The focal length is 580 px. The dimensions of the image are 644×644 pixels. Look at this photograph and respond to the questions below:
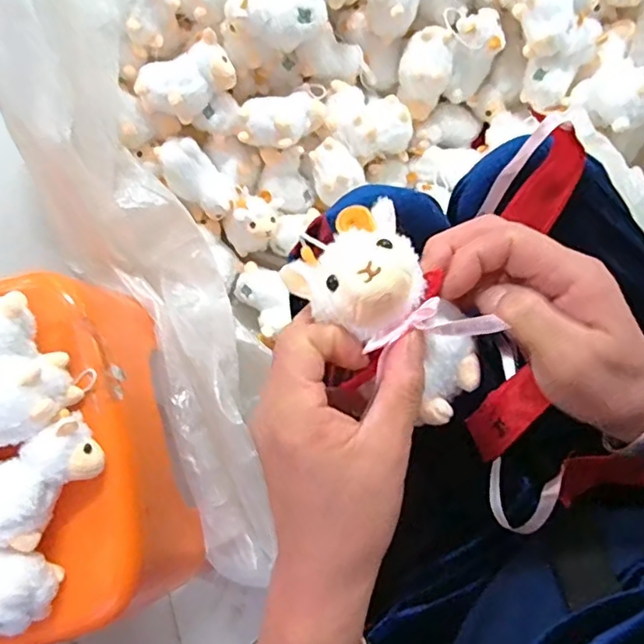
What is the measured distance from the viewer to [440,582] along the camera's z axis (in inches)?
14.77

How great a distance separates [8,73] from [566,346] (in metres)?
0.560

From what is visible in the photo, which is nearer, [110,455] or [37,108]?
[110,455]

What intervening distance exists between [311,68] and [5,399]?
59.7 cm

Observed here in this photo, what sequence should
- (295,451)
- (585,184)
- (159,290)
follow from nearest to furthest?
(295,451), (585,184), (159,290)

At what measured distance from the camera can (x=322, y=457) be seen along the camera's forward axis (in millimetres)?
262

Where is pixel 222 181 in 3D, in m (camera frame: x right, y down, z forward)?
(-0.136, -0.190, 0.789)

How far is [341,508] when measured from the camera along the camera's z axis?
262 millimetres

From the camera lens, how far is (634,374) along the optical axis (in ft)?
0.894

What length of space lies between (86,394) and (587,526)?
40.2cm

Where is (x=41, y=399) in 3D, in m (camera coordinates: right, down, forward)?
(-0.218, 0.060, 0.448)

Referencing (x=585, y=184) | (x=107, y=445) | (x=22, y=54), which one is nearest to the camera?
(x=585, y=184)

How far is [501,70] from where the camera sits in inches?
33.09

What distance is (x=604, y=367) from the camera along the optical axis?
0.880 feet

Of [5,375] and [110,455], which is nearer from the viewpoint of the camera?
[5,375]

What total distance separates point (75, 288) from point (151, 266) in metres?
0.199

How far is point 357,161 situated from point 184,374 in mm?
369

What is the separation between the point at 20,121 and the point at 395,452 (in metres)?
0.514

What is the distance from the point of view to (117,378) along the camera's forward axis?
52.4 cm

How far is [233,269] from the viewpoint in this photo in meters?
0.827

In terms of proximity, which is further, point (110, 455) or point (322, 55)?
point (322, 55)

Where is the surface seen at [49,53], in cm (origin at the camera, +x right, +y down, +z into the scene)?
(-26.1, -25.7, 55.7)

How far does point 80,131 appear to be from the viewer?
0.602 m
